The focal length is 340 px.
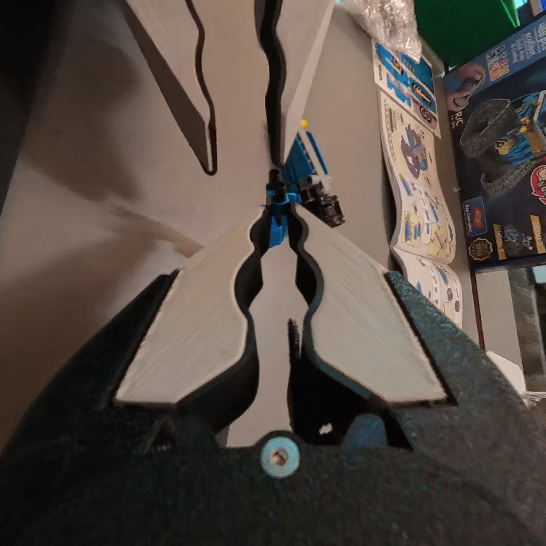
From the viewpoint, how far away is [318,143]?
0.276m

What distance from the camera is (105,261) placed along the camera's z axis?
158 mm

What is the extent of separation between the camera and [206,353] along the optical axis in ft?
0.245

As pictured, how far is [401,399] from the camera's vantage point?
6.5 cm

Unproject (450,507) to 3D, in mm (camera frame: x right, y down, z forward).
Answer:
(25, 32, 49)

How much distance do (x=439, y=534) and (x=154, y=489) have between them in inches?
1.54

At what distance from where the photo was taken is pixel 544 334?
128.26 inches

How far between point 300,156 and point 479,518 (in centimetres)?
21.6

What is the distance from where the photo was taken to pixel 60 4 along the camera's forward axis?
6.04 inches

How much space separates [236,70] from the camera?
22.5cm

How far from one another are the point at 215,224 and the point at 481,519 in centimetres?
17.6

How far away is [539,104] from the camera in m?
0.397

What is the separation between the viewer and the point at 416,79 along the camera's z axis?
43.7 cm

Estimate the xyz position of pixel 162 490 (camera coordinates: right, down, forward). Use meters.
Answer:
(-0.016, 0.030, 0.052)

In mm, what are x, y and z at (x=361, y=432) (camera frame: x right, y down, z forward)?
(15, 27, 60)
